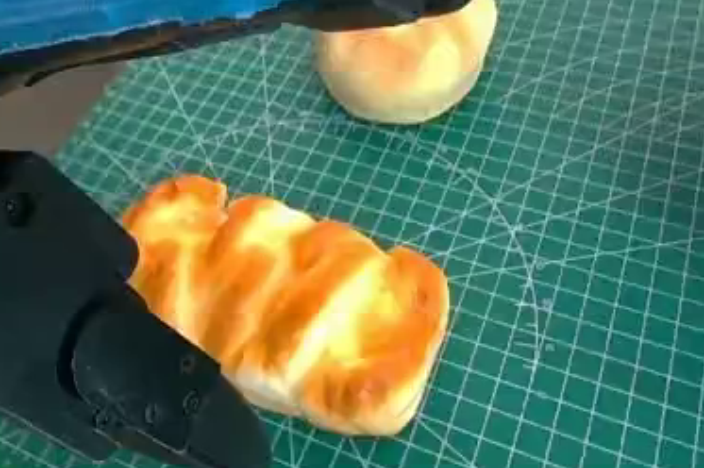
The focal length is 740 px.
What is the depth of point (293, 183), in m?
0.298
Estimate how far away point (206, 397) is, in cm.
10.0
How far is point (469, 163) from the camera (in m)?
0.294
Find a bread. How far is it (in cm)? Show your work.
Location: (401, 74)
Edges: (329, 89), (490, 39)
Apparent size = sqrt((490 - 329)^2 + (89 - 39)^2) = 169 px
Actual size: about 6.8 cm
Depth = focal length * actual size / apparent size = 740 * 6.8 / 169 = 29.8 cm
